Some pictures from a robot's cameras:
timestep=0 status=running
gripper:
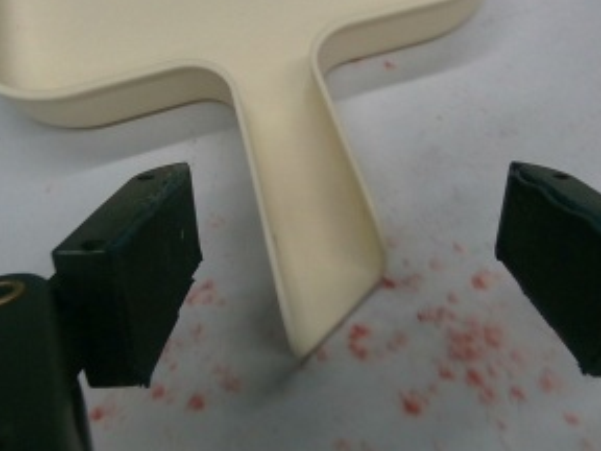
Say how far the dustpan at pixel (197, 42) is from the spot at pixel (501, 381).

about 0.142 m

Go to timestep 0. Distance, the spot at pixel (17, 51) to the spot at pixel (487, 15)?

about 0.166 m

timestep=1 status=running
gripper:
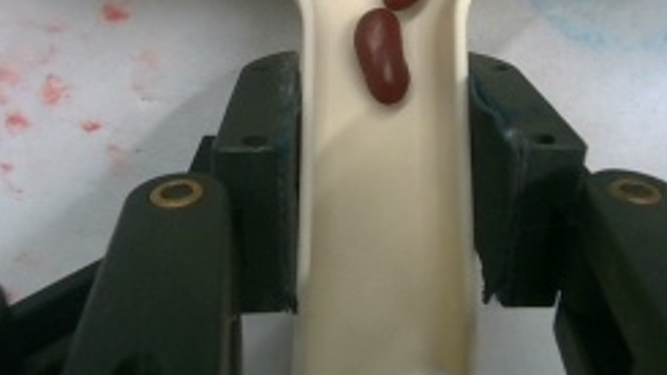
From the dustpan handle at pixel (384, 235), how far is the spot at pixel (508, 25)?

about 0.048 m

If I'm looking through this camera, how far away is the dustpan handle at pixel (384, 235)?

about 0.097 m

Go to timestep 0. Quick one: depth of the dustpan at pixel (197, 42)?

about 0.159 m

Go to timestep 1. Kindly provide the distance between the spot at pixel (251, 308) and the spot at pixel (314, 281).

about 0.028 m

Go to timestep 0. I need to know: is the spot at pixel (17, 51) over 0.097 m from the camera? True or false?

true

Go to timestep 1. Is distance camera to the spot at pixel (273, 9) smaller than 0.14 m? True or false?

true

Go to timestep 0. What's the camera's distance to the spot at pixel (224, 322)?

about 0.121 m

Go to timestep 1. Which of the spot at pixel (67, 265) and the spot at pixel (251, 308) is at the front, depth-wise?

the spot at pixel (251, 308)

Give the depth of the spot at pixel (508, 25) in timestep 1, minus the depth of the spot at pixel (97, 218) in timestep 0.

0.034 m

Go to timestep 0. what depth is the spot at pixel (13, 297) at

about 0.066 m

